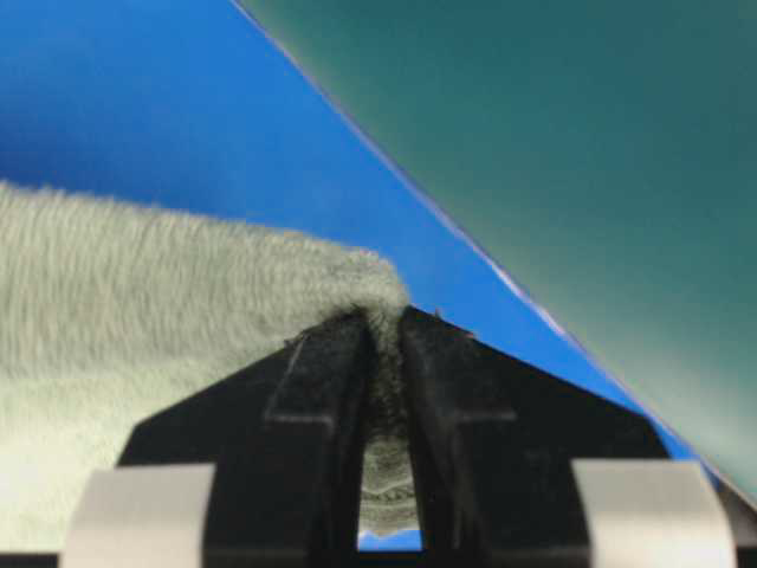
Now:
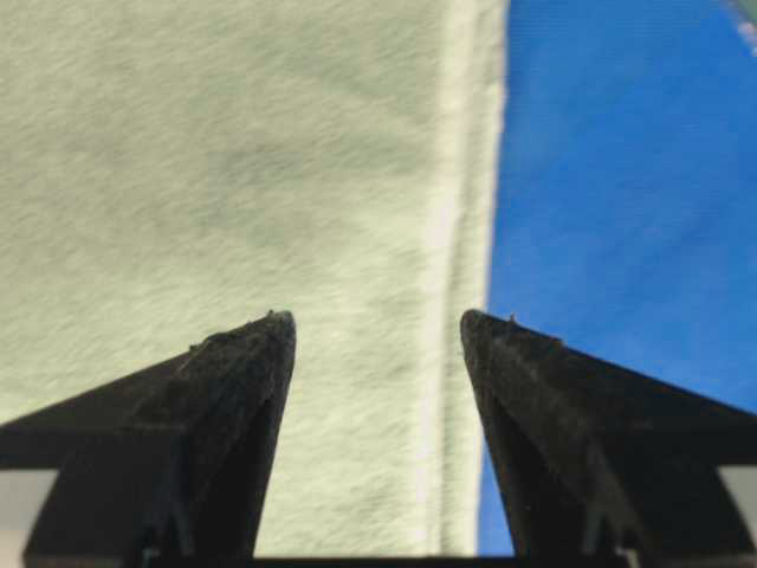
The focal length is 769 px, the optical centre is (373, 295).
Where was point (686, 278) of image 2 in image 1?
hidden
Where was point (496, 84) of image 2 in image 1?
hidden
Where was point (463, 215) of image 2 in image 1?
hidden
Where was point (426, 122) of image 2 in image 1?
hidden
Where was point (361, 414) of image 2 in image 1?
out of view
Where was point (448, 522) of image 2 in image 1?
out of view
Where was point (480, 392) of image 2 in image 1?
on the gripper
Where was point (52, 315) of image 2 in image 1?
out of view
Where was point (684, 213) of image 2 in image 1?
hidden
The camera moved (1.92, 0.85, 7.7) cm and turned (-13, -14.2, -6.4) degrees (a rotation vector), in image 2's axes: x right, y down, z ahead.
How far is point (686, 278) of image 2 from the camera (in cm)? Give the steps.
Same point in image 1: hidden, so can't triangulate
Estimated depth ≈ 26.8 cm
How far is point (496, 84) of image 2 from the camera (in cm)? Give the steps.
Same point in image 1: hidden, so can't triangulate
Estimated depth ≈ 25.1 cm
